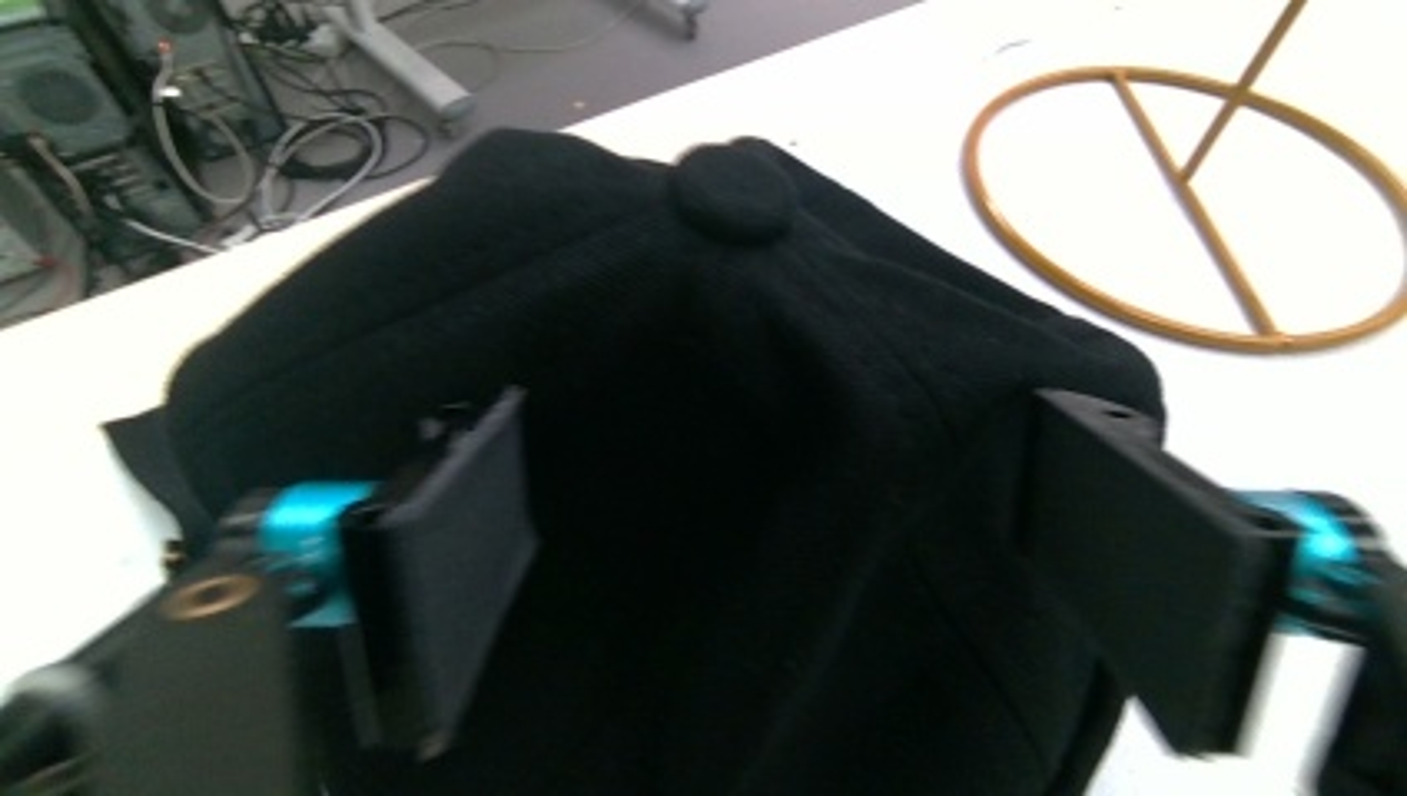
A string stretched from the black cap at pixel 788,635 to the top button at pixel 731,190 would measure 2.2 inches.
The estimated width of the top button at pixel 731,190 is 0.6 inches.
